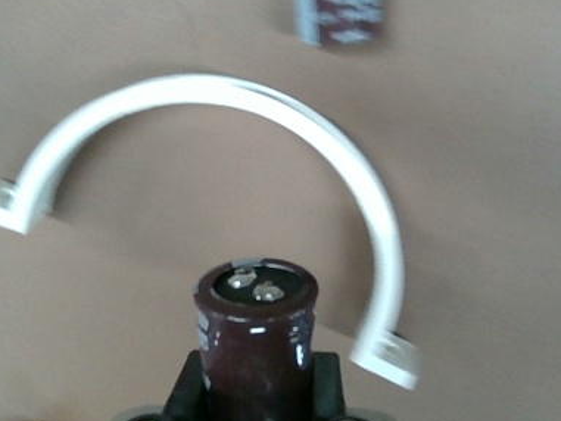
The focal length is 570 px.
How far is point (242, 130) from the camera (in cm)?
23.5
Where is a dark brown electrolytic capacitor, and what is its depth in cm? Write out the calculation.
Location: (255, 303)
Edge pixels: (208, 391), (309, 391)
Apparent span = 309 − 208 = 101 px
Real span ≈ 2.4 cm
Distance = focal length × real span ÷ apparent span = 570 × 2.4 ÷ 101 = 13.5 cm
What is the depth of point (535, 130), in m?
0.23
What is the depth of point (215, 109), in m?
0.23
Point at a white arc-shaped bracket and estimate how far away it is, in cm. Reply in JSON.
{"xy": [13, 205], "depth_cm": 22.8}
